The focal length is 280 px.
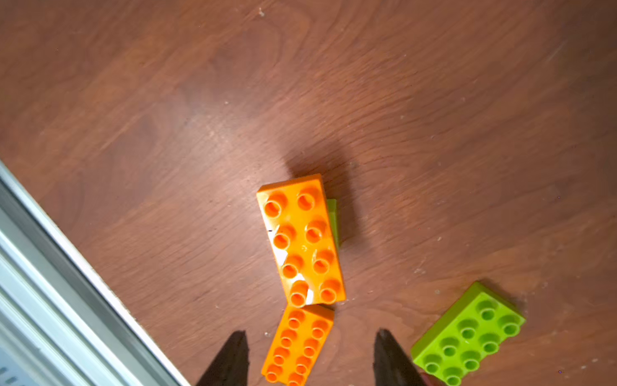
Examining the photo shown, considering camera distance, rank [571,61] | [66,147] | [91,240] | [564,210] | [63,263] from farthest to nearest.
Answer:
[63,263] > [91,240] > [66,147] > [564,210] > [571,61]

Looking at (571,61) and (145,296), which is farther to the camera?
(145,296)

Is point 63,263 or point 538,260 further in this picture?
point 63,263

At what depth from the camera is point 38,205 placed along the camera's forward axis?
204mm

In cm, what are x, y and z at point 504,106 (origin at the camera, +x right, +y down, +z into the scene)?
(9.8, -4.0, 13.8)

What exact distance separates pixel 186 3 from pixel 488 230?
0.650 ft

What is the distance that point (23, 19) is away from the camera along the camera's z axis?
0.156 metres

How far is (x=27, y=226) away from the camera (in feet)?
0.696

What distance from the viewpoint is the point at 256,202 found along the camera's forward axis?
173mm

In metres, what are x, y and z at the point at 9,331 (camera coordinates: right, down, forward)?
(-0.241, 0.104, 0.234)

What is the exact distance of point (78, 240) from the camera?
20.0 centimetres

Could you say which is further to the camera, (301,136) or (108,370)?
(108,370)

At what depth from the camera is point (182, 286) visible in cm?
20.2

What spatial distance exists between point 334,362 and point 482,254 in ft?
0.401

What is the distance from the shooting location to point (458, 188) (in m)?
0.154

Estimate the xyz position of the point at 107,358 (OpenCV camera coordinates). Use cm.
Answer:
(-16.3, 12.5, 23.5)

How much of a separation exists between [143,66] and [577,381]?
32.3 centimetres

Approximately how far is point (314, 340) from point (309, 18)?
0.579ft

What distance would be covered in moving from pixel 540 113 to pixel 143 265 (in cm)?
25.3

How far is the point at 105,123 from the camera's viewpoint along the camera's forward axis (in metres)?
0.170

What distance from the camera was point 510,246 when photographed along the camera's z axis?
160 millimetres

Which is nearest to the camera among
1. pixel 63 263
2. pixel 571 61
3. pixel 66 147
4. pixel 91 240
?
pixel 571 61

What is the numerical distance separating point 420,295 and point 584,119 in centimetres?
12.2
